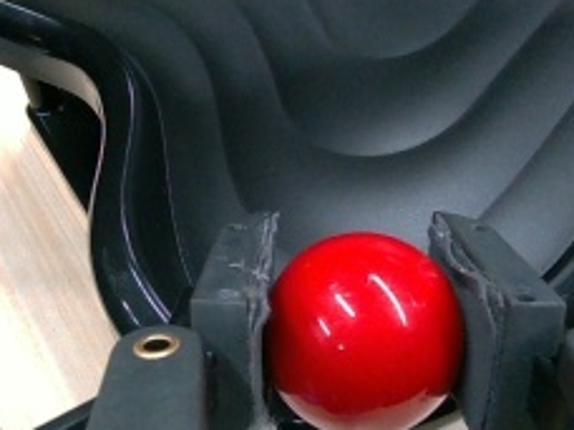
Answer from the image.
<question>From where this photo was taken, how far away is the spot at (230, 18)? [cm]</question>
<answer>Roughly 19.1 centimeters.</answer>
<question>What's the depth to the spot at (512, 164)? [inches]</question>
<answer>Roughly 5.5 inches.</answer>
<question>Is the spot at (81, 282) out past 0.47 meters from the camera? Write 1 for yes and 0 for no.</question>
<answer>0</answer>
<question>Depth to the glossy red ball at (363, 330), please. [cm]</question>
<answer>Roughly 7.9 centimeters.</answer>
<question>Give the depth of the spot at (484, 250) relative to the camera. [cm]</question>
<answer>Roughly 8.6 centimeters.</answer>
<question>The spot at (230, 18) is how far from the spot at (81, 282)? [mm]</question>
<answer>Roughly 138 millimeters.</answer>
